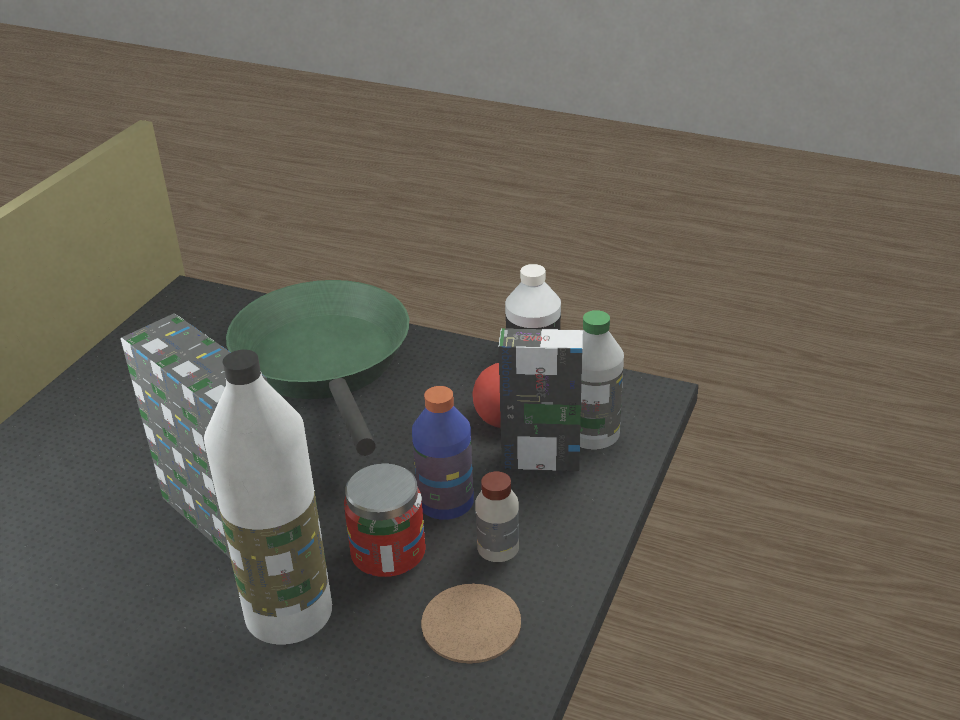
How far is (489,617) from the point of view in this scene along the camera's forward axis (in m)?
1.104

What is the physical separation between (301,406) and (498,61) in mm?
3325

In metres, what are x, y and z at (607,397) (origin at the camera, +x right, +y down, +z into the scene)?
(0.146, 0.043, 1.273)

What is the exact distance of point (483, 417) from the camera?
1.329m

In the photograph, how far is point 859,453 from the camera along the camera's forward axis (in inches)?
106.84

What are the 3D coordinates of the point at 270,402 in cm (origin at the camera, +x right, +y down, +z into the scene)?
(-18.1, 3.7, 96.0)

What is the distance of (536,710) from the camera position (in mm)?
1018

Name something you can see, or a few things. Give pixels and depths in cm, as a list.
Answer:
- bottle (497, 518): 113.4 cm

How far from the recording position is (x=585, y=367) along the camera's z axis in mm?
1251

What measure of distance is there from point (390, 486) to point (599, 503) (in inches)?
9.87

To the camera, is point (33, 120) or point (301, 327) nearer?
point (301, 327)

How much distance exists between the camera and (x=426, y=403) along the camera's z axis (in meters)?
1.162

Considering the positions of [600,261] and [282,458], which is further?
[600,261]

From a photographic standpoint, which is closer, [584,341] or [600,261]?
[584,341]

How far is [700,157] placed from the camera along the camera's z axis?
4083 mm

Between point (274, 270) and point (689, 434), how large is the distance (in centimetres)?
145.8

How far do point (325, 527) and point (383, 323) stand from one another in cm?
38.7

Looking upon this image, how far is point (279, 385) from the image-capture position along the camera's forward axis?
1.389 m
